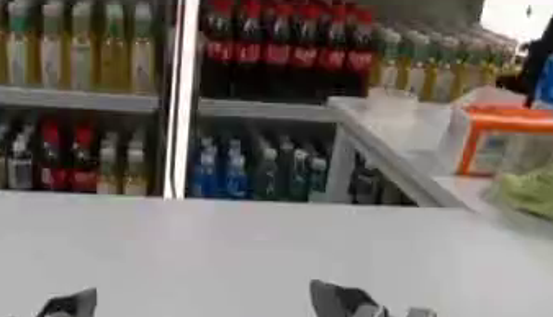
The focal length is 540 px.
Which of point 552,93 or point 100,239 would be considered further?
point 552,93

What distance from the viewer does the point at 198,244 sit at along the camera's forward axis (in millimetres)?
514

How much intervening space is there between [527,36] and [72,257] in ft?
4.78

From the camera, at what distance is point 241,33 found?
1327mm

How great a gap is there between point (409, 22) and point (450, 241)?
46.77 inches

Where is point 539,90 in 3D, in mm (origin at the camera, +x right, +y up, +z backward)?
(441, 114, -1003)

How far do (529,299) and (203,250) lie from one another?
0.30 m

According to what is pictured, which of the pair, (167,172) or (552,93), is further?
(167,172)

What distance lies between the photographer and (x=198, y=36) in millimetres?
1167

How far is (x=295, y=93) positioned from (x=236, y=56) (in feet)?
0.60

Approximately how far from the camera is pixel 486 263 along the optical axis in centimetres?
58.0

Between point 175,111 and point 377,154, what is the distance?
44.6cm

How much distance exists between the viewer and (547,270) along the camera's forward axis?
587mm

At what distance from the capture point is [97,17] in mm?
1266

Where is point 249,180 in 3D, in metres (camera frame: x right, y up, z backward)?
(-0.076, -0.059, -1.436)

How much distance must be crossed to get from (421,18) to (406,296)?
1.41m

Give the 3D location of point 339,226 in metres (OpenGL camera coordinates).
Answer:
(0.066, -0.075, -0.608)

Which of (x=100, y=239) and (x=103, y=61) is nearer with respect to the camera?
(x=100, y=239)

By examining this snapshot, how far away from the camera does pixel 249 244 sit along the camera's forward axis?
53.2 cm

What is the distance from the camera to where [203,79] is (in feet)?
4.33

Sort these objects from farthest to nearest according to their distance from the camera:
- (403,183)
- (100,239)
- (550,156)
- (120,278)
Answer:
1. (403,183)
2. (550,156)
3. (100,239)
4. (120,278)

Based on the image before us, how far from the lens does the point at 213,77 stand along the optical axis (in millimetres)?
1339

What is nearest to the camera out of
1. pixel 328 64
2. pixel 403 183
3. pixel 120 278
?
pixel 120 278
